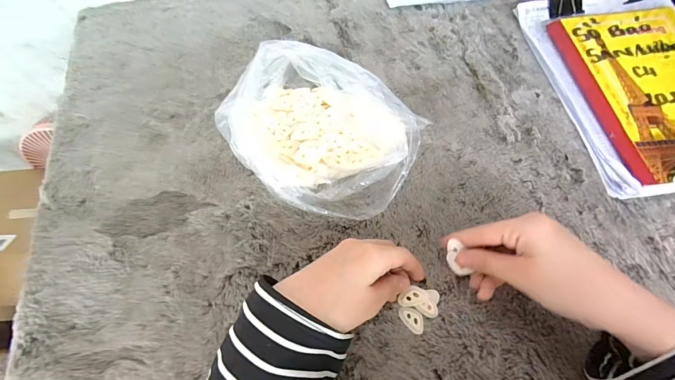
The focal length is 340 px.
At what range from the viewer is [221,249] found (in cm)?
32.8

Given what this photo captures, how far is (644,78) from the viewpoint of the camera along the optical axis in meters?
0.40

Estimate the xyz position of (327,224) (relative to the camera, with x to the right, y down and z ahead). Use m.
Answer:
(-0.011, 0.034, 0.340)

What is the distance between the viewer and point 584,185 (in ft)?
1.16

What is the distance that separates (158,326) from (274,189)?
6.22 inches

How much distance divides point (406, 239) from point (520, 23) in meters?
0.35

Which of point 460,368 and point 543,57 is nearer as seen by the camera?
point 460,368

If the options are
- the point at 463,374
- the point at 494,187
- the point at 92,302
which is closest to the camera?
the point at 463,374

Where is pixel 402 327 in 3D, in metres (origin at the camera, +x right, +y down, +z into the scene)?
(0.057, 0.121, 0.295)

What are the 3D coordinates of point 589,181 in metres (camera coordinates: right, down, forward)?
(0.266, -0.009, 0.355)

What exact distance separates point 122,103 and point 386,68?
0.33 metres

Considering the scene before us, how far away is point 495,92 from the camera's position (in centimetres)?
40.9

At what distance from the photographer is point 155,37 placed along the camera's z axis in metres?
0.46

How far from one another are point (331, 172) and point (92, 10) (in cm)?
43.4

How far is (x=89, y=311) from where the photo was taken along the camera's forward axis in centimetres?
30.0

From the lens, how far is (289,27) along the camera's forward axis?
46.2 centimetres

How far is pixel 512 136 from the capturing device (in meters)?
0.38

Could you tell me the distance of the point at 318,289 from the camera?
0.23m

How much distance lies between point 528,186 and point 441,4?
0.29 metres

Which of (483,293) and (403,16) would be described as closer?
(483,293)

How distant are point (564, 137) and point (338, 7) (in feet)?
1.11

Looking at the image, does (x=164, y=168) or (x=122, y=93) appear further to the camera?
(x=122, y=93)

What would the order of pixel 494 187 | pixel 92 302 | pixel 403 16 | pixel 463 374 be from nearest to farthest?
pixel 463 374 < pixel 92 302 < pixel 494 187 < pixel 403 16
